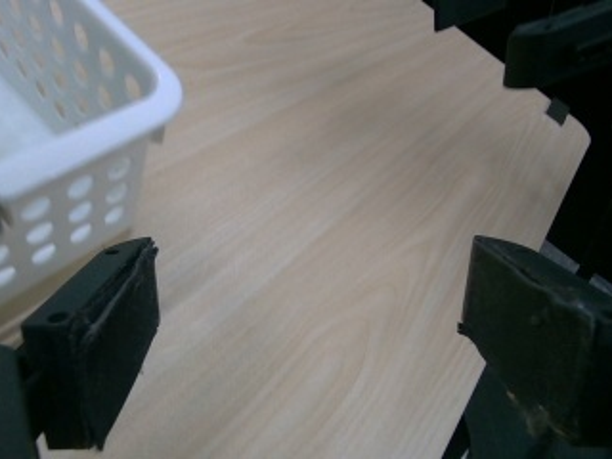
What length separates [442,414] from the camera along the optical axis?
0.642ft

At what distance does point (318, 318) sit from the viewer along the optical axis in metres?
0.198

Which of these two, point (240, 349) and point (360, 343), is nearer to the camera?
point (240, 349)

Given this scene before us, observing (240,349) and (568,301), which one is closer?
(568,301)

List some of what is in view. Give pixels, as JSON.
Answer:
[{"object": "white perforated basket", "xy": [88, 123]}]

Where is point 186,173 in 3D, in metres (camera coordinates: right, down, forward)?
(-0.063, -0.030, 0.215)

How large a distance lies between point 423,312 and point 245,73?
0.192 m

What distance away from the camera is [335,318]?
0.202 m

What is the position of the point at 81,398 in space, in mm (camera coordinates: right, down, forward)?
(-34, 26, 61)

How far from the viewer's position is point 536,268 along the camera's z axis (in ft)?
0.260

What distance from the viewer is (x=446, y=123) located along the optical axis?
1.140 feet

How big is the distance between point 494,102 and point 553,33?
24.4cm

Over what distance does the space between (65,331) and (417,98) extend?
0.344m

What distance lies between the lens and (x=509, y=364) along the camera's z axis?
0.263ft

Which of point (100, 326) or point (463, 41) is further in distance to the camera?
point (463, 41)

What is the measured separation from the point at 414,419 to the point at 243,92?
21.2cm

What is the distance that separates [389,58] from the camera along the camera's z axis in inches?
14.74

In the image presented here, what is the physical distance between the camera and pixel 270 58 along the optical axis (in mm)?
304
